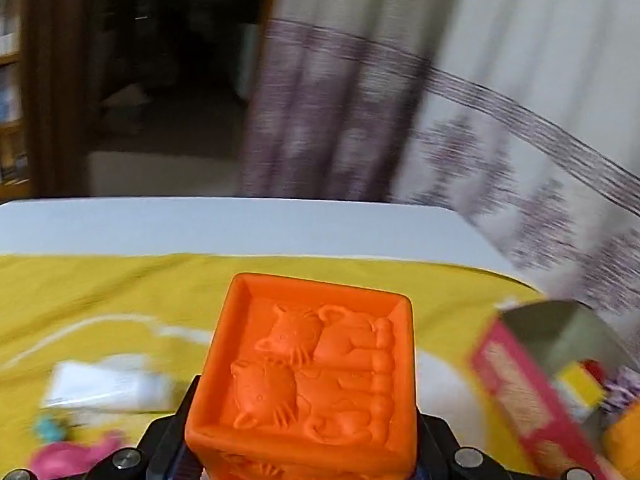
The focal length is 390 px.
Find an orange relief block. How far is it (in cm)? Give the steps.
Location: (312, 394)
Edges: (200, 377), (416, 408)
Size in pixels = √((416 − 200)² + (408 − 377)²) = 218 px
Actual size ≈ 5.1 cm
Depth = focal length × actual size ÷ size in pixels = 390 × 5.1 ÷ 218 = 9.1 cm
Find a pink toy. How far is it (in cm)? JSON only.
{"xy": [72, 460], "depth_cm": 16.3}
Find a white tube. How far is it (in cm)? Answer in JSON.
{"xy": [110, 388], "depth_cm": 24.3}
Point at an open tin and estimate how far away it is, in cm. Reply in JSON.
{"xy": [545, 331], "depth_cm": 38.4}
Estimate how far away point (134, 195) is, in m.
1.91
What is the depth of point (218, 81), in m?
3.61
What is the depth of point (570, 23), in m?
0.37
